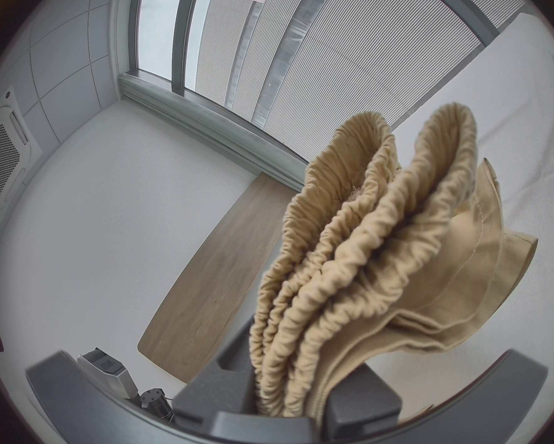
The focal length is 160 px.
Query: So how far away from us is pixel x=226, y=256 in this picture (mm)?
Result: Close to 965 mm.
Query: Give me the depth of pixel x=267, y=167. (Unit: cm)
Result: It's about 121.7 cm away.
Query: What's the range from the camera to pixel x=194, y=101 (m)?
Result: About 1.093 m.
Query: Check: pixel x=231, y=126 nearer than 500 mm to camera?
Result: No
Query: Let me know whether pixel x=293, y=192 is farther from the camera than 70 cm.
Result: Yes
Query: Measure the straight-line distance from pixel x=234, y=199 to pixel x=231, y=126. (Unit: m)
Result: Around 0.539 m, point to point.
